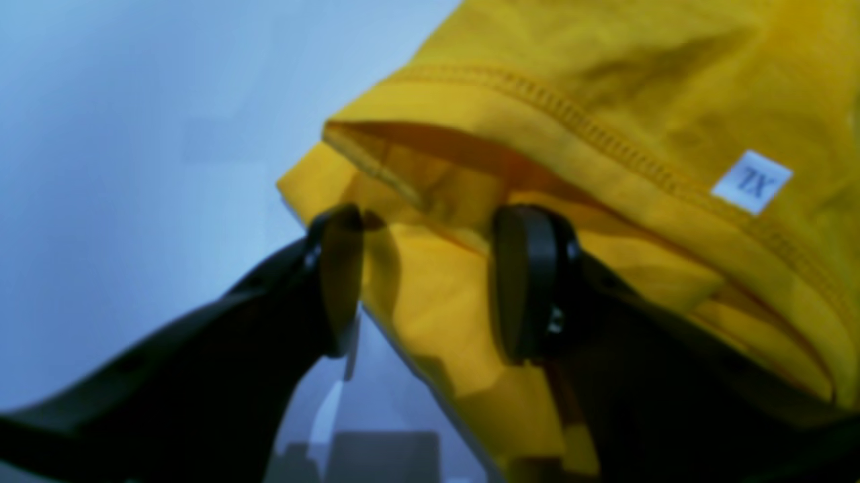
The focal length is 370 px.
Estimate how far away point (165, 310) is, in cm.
12.6
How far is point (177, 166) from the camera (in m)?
0.131
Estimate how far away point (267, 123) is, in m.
0.133
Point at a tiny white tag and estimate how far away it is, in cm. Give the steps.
Pixel: (756, 176)
Edge pixels: (733, 167), (771, 199)
Apparent size = sqrt((771 - 733)^2 + (199 - 167)^2) = 50 px
Physical size ≈ 1.5 cm
Distance from the camera = focal length * physical size / apparent size = 370 * 1.5 / 50 = 11.1 cm
